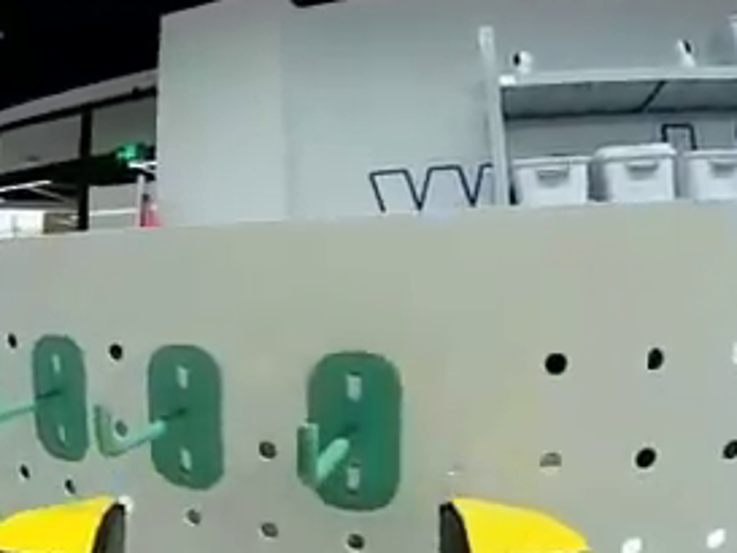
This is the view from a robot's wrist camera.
Prompt: How far is the surface at (211, 155) from where the picture was taken? I need it in feet. Number only.
Response: 8.7

Prompt: Which of the surface at (465, 36) and the surface at (627, 435) is the camera farther from?
Response: surface at (465, 36)

Prompt: Tell me which of the surface at (125, 209) and the surface at (220, 9) is more distant from the lens.
Response: surface at (125, 209)

Prompt: Can you tell how far the surface at (381, 527) is from the camera? I need it in feet. Number only.
Response: 0.5

Prompt: I'd like the distance from the camera to the surface at (139, 338). I need it in feet. Number only.
Response: 0.5

Prompt: Compute the norm of the vector from the surface at (465, 36) to the surface at (381, 527). I need it in feet. Number only.
Response: 9.3

